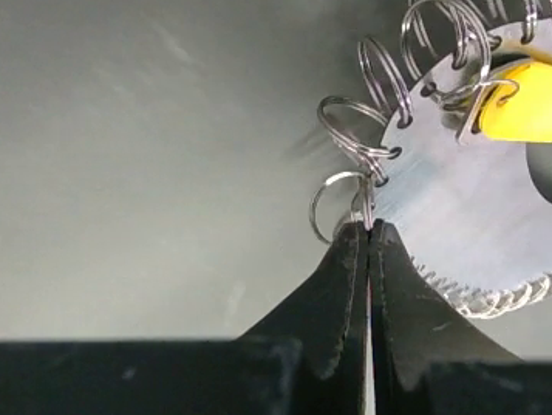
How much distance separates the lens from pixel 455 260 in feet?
0.641

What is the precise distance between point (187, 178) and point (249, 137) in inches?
0.87

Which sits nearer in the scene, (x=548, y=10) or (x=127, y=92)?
(x=548, y=10)

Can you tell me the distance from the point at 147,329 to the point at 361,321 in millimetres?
153

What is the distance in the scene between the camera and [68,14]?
0.135 metres

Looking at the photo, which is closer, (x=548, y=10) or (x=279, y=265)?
(x=548, y=10)

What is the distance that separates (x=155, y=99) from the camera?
0.156 metres

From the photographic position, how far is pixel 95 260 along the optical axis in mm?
195

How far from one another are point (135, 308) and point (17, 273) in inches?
1.58

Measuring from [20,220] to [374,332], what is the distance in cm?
12.4

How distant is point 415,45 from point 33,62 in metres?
0.091

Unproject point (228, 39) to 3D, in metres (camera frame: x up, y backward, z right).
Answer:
(0.041, -0.146, -0.011)

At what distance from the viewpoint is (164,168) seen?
0.567 ft

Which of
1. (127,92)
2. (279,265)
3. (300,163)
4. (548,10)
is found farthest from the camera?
(279,265)

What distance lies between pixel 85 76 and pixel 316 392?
0.121m

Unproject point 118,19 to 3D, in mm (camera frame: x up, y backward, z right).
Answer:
(42, -138, -35)

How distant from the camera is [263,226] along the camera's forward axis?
0.652ft

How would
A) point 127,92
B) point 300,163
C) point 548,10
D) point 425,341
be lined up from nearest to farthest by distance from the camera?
point 425,341, point 548,10, point 127,92, point 300,163

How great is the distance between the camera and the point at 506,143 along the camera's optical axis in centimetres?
16.6

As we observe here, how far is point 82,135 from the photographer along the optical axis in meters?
0.160

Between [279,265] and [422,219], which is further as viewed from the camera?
[279,265]

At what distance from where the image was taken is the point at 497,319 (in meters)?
0.277

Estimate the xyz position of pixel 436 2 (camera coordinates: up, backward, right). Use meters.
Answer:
(0.048, -0.136, 0.038)
